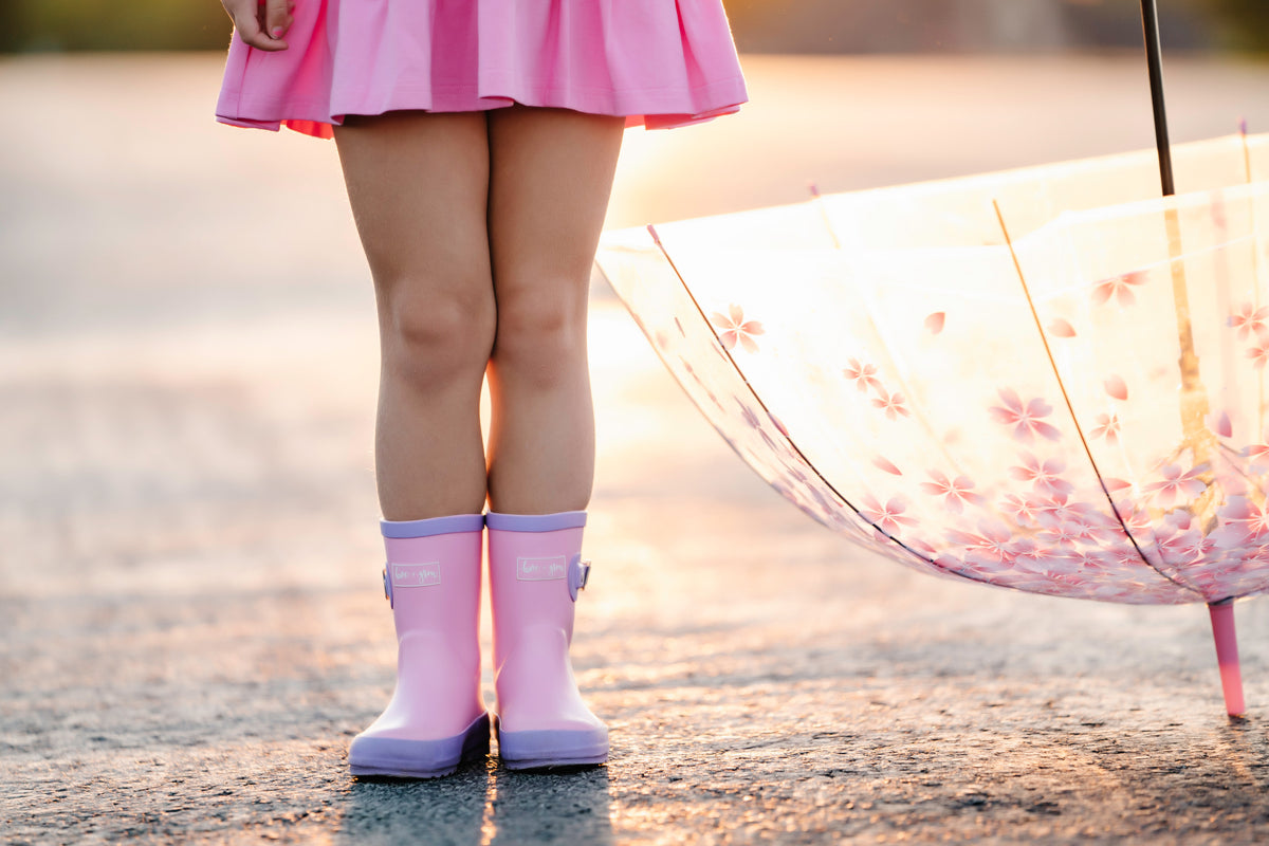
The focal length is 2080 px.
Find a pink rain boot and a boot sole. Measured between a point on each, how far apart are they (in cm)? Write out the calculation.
Pink rain boot: at (429, 654), depth ≈ 167.4 cm
Boot sole: at (418, 754), depth ≈ 162.6 cm
Offset across the image ≈ 7.3 cm
Depth offset = 167.4 − 162.6 = 4.8 cm
Total distance = √(offset across the image² + depth offset²) = √(7.3² + 4.8²) = 8.7 cm
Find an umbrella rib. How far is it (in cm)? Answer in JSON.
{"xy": [1071, 408], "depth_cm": 155.2}
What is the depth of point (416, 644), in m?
1.679
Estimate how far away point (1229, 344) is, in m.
1.519
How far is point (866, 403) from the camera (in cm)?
161.7
